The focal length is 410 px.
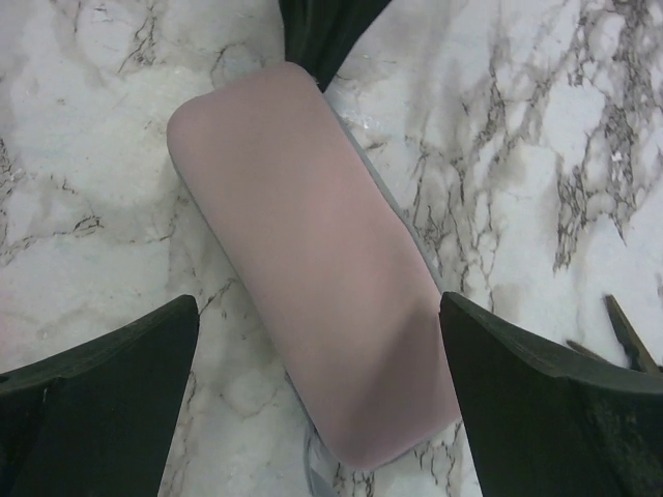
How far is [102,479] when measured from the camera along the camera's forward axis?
8.8cm

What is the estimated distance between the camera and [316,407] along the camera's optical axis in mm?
154

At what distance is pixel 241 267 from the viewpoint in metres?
0.16

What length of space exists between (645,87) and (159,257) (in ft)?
1.09

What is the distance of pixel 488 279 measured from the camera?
240mm

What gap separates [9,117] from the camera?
0.19 meters

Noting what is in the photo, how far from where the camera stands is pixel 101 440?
8.8cm

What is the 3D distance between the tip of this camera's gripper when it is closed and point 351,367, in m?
0.03

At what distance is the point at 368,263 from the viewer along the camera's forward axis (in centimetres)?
16.0

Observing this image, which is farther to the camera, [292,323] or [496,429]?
[292,323]

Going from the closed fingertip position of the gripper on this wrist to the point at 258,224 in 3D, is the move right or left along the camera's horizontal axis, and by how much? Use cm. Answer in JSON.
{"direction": "left", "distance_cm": 2.3}

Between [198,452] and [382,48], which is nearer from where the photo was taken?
[198,452]

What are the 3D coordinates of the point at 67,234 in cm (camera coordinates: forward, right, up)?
(19.4, -12.8, 0.8)

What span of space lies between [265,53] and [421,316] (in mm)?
163

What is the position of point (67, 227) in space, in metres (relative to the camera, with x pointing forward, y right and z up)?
(0.194, -0.128, 0.011)

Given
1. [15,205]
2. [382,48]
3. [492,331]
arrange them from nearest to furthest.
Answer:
[492,331] → [15,205] → [382,48]

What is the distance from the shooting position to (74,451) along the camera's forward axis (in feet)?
0.26

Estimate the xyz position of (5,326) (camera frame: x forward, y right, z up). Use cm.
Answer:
(18.5, -15.1, -3.5)

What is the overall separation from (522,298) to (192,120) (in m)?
0.21

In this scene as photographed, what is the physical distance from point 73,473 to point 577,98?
315mm

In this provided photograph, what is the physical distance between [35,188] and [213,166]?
0.10 meters

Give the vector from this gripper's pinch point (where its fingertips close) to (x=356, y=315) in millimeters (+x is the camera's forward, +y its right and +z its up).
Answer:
(8, 15, -5)

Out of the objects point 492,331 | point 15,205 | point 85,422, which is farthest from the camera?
point 15,205

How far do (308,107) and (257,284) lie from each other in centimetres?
7.6

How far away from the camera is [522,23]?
0.26 m

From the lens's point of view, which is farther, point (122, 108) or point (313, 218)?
point (122, 108)

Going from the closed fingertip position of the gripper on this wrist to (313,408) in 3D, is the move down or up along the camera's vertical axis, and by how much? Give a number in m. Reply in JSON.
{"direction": "down", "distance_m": 0.040}
